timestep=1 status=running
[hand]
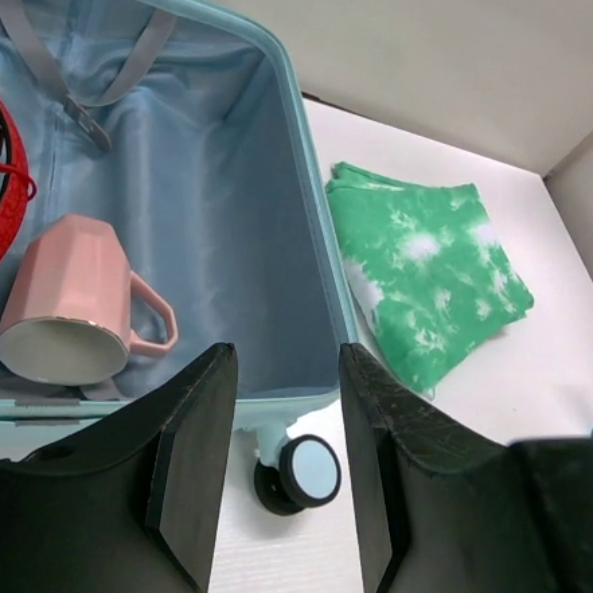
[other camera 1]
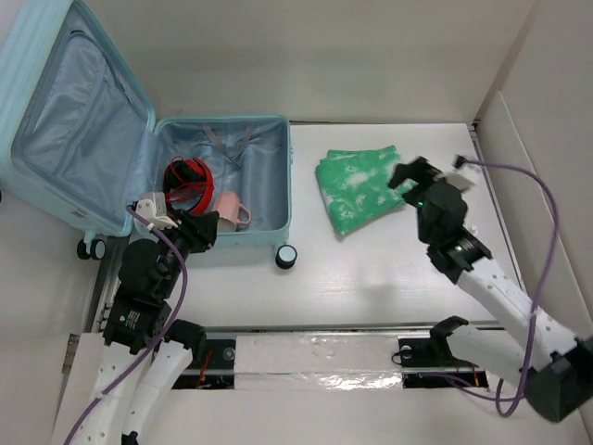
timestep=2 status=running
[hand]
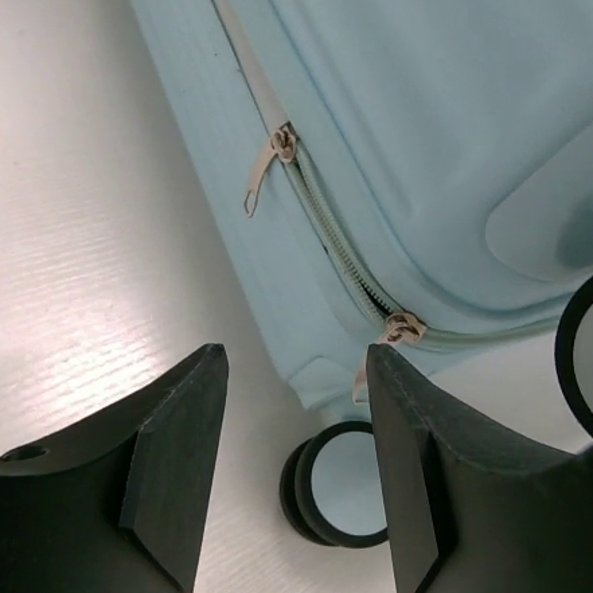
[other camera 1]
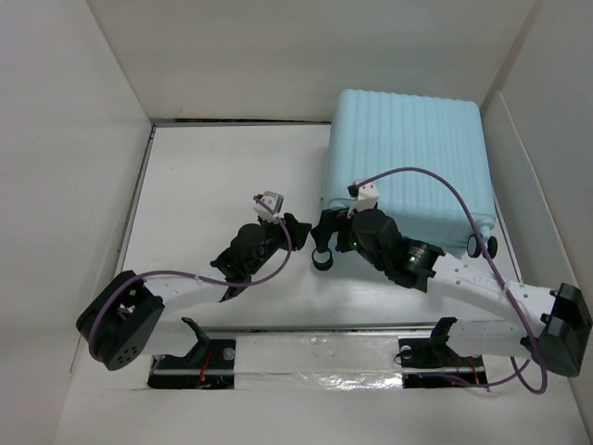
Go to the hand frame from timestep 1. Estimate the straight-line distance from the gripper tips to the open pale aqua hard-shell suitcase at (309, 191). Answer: 336 millimetres
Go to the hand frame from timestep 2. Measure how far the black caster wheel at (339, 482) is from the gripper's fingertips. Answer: 134 millimetres
